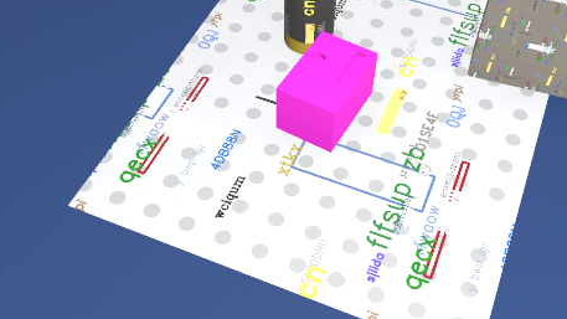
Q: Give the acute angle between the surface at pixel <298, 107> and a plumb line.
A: 0°
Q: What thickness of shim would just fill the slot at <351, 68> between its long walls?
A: 0.9 centimeters
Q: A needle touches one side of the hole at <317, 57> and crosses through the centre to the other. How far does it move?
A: 1.3 centimeters
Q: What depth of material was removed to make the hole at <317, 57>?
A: 0.5 centimeters
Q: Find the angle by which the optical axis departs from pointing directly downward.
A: 37°
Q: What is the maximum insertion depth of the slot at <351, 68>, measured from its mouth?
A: 0.4 centimeters
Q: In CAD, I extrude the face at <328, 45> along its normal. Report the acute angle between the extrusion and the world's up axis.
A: 0°
